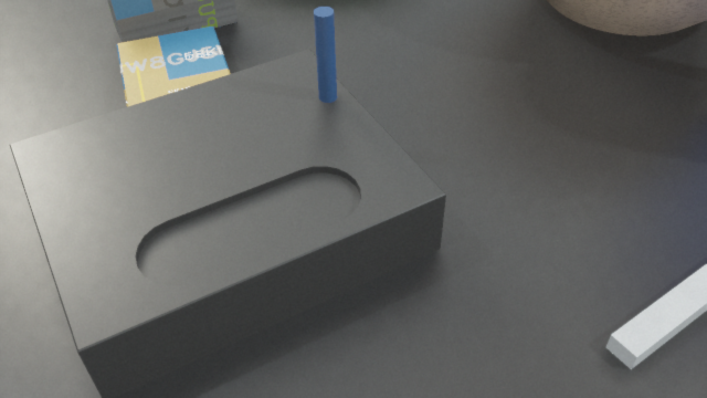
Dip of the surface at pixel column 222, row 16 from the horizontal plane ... 90°
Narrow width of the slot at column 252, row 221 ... 3 centimetres
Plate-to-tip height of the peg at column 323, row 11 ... 4 centimetres
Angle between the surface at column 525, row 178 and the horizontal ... 0°
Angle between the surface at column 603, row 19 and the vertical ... 43°
